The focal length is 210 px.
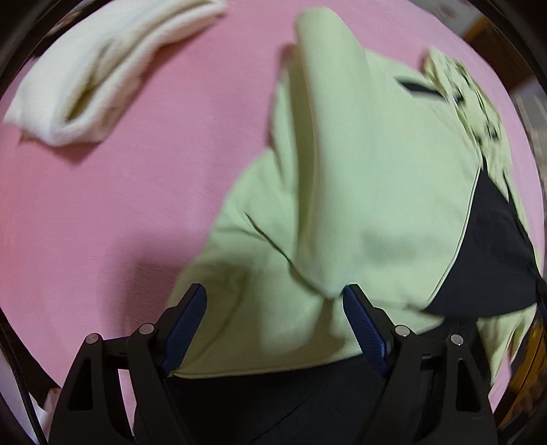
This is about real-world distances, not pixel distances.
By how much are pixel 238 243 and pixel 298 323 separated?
2.12 inches

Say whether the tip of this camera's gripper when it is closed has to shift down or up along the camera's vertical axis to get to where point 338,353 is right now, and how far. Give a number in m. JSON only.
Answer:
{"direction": "down", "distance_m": 0.034}

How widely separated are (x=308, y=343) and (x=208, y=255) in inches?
2.87

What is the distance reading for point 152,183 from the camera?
0.382 feet

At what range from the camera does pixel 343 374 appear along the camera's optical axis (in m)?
0.104

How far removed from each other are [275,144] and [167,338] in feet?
0.380

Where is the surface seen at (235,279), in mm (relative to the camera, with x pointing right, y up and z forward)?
(-19, -24, 107)

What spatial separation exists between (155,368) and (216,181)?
10.2 cm

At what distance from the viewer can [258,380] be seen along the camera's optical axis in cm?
9.9

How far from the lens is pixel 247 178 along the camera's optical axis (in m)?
0.118

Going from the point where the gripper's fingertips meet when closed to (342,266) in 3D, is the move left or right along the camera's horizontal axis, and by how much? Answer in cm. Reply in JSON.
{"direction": "right", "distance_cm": 3.6}

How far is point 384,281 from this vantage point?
0.109 metres

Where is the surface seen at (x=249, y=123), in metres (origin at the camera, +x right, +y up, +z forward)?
(-0.015, 0.072, 0.127)

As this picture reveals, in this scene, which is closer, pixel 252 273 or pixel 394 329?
pixel 394 329

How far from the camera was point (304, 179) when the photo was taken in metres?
0.112

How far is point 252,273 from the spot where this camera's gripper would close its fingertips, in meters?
0.028

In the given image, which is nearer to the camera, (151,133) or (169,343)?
(169,343)

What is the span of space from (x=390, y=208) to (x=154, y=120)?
6.72 inches

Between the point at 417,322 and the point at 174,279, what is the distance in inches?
6.09

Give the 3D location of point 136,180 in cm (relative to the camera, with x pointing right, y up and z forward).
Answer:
(-8.9, 3.4, 11.5)

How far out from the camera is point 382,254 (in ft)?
0.354

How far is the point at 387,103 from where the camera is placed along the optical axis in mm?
124

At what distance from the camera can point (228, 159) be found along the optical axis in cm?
12.2

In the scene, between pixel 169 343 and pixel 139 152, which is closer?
pixel 169 343

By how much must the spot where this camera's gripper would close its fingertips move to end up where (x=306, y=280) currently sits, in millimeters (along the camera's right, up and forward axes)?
(18, 10, -23)
